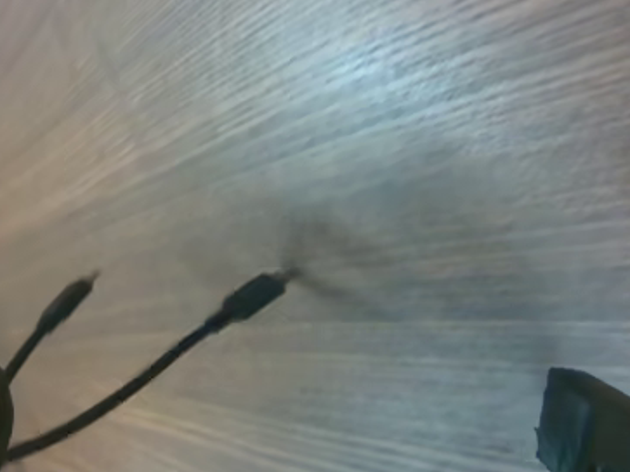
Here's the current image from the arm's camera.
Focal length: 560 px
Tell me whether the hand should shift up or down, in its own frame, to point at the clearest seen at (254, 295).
Down.
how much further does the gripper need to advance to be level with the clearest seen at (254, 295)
12.4 cm.
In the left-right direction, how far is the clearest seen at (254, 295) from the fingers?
1.3 cm left.
